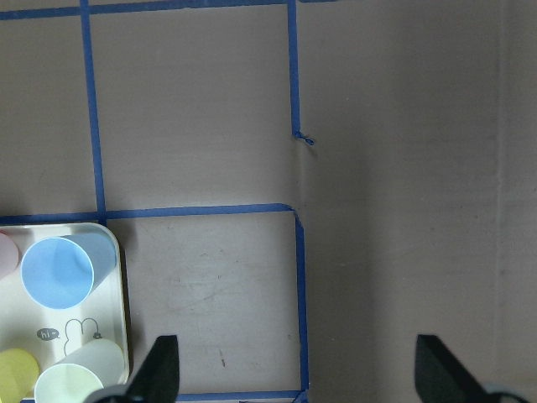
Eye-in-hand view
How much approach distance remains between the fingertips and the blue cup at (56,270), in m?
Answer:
The blue cup at (56,270): 0.28 m.
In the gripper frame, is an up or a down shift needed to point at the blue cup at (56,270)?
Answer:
You'd move down.
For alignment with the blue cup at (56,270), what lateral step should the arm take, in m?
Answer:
For the blue cup at (56,270): 0.26 m left.
